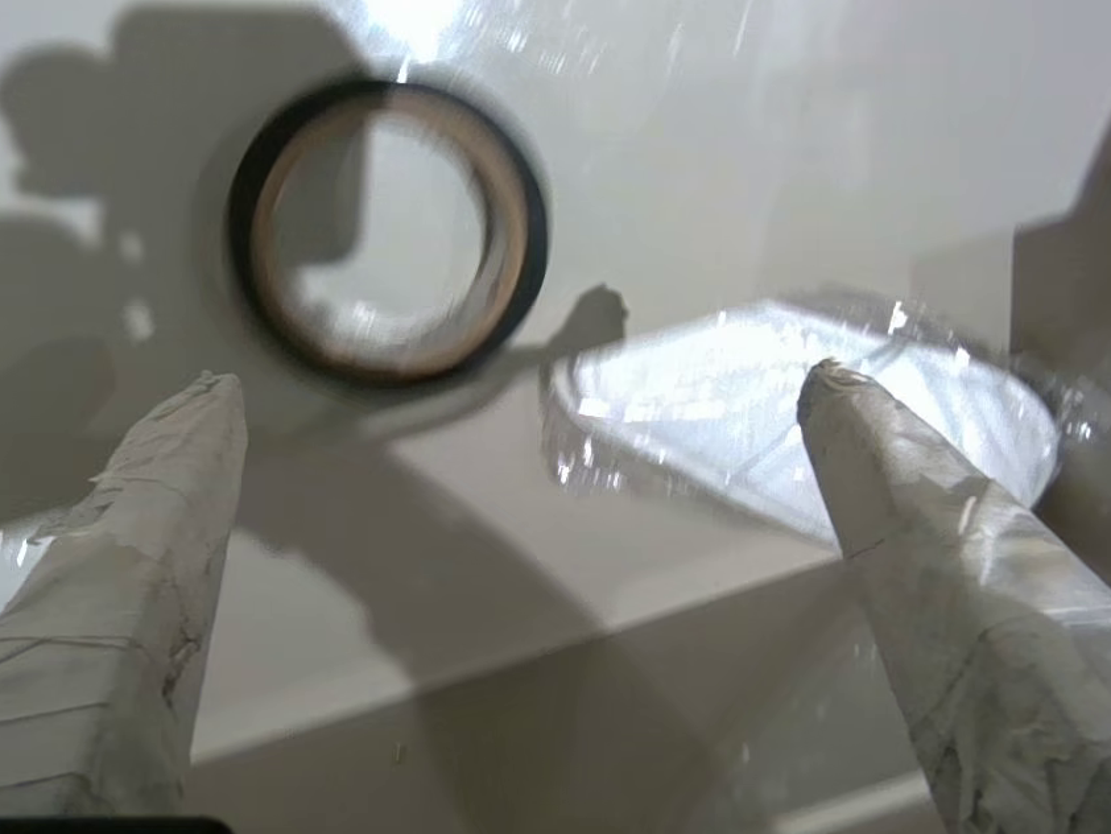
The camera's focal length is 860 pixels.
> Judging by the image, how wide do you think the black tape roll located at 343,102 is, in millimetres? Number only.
130
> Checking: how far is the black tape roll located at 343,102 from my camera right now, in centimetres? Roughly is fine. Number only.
33
